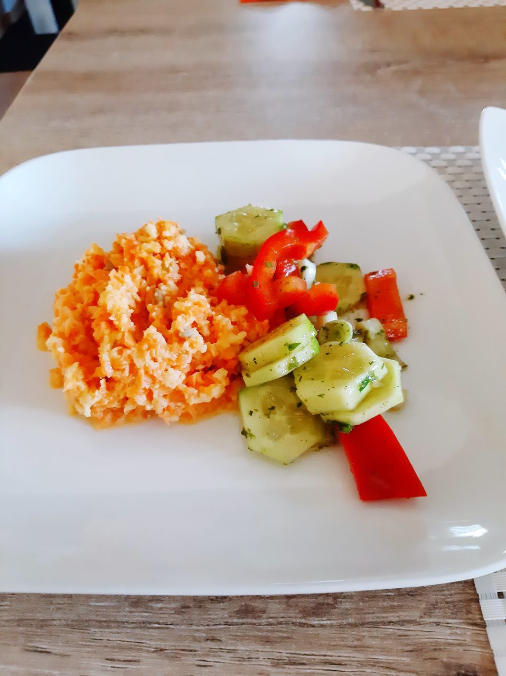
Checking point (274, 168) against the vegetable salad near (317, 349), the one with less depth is the vegetable salad near (317, 349).
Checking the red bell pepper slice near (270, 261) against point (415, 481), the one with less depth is point (415, 481).
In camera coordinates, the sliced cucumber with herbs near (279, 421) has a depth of 303 millimeters.
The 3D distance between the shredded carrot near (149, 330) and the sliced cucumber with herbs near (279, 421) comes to 72 millimeters.
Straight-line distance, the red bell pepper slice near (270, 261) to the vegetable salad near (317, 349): 54 millimeters.
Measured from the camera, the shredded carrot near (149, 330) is 311 millimeters away.
